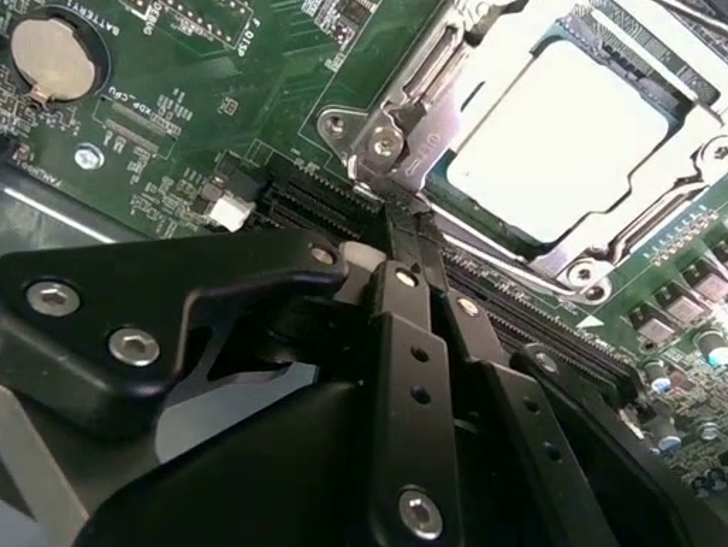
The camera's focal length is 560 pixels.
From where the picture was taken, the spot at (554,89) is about 5.1in away.
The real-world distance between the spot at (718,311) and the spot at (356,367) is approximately 5.4in.
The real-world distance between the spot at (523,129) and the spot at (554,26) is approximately 0.9in.
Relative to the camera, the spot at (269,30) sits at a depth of 5.2in.
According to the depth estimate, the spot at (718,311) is 6.9in from the camera.
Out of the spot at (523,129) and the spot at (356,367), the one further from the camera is the spot at (523,129).
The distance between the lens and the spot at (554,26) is 4.9in.
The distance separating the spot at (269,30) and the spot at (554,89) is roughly 2.7in.
